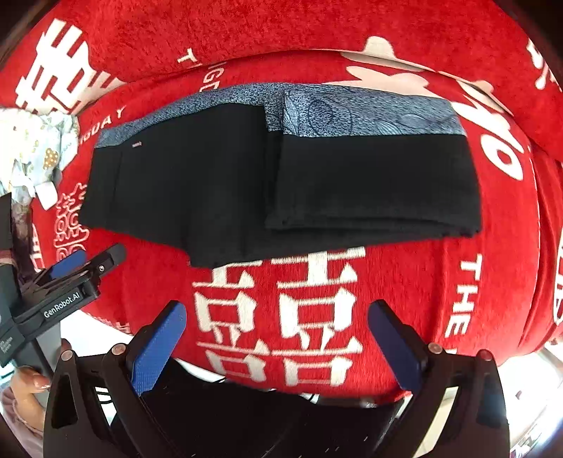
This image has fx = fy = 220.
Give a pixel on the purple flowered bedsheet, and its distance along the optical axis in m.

not found

Where in the image can you see the black pants?

(218, 190)

